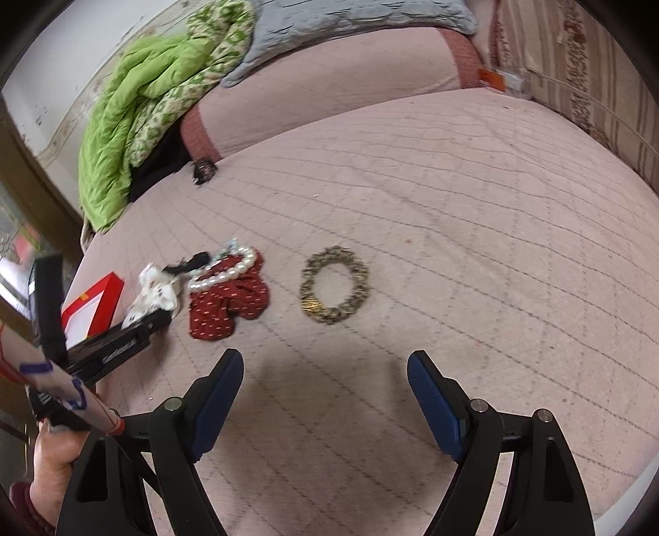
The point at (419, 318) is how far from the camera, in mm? The depth is 153 mm.
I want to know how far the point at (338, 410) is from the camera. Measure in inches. 5.3 in.
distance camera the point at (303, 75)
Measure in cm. It's roughly 41.5 cm from the lens.
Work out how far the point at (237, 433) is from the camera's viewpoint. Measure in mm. Estimated at 139 mm.
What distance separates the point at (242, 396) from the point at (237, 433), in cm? They're about 2.7 cm apart.
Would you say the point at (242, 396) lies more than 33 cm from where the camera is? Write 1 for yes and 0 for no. 0
